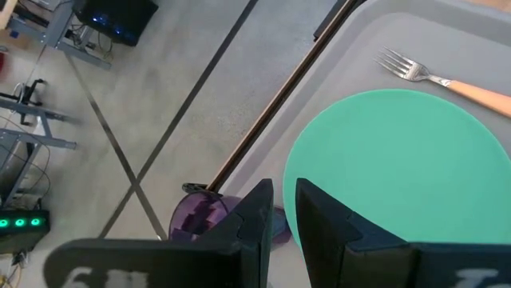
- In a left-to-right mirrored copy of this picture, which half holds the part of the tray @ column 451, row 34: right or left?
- Left
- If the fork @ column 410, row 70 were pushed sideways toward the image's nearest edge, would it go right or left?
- Right
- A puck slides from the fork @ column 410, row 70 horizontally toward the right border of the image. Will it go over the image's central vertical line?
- No
